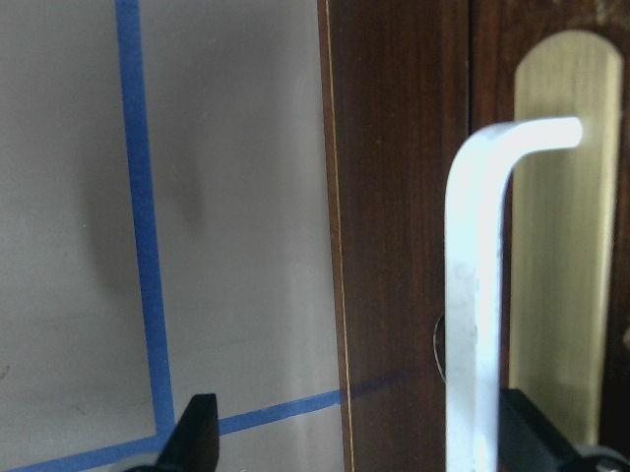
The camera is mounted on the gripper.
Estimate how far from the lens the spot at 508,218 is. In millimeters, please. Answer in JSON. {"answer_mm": 136}
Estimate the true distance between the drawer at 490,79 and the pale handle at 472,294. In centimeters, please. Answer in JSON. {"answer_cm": 7.2}
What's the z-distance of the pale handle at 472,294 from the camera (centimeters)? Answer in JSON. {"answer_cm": 11.1}
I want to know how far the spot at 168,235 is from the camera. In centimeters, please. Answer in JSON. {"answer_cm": 23.3}
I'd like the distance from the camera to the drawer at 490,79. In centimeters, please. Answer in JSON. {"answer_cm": 14.2}
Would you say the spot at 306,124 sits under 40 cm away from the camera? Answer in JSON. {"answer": true}
